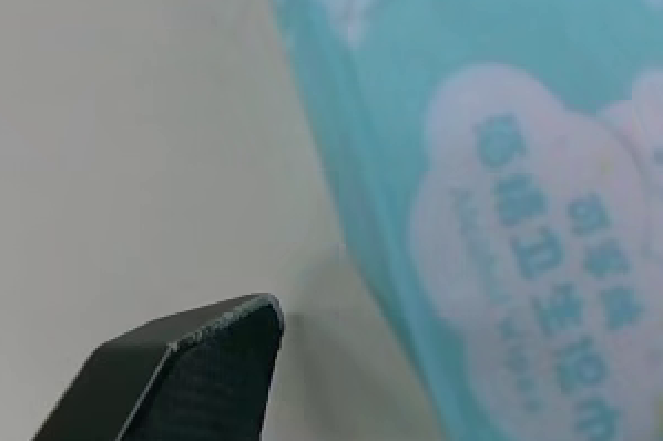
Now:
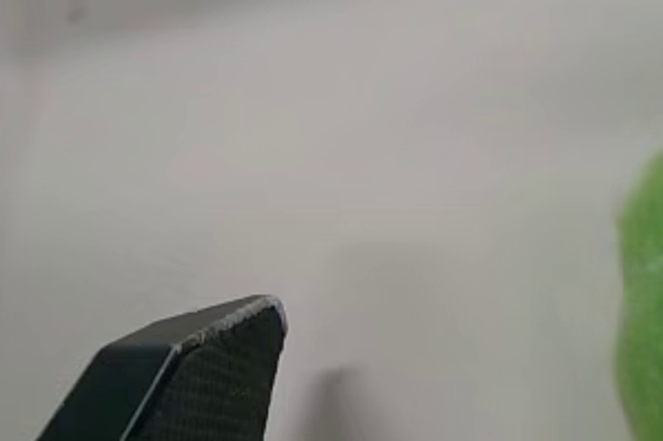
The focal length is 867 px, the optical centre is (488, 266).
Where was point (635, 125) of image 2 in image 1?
out of view
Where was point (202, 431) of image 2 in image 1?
on the gripper
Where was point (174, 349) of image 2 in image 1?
on the gripper
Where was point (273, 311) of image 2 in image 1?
on the gripper
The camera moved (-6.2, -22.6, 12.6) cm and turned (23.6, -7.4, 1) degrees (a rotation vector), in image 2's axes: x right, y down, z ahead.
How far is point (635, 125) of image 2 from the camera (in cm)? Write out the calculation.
In image 1: out of view, so can't triangulate
Estimated depth ≈ 12.1 cm
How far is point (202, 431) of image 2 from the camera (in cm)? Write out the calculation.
In image 1: it moves with the camera, so can't triangulate
Estimated depth ≈ 7.8 cm
